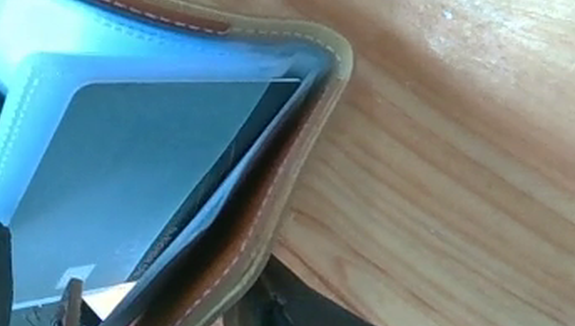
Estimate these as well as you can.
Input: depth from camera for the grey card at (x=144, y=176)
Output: 0.137 m
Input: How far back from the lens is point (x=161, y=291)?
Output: 0.131 m
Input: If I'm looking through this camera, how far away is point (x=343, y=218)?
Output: 0.178 m
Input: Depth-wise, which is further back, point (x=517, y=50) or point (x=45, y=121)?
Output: point (x=517, y=50)
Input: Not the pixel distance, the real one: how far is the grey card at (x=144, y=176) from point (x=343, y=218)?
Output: 0.058 m
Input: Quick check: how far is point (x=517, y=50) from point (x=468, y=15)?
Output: 0.012 m
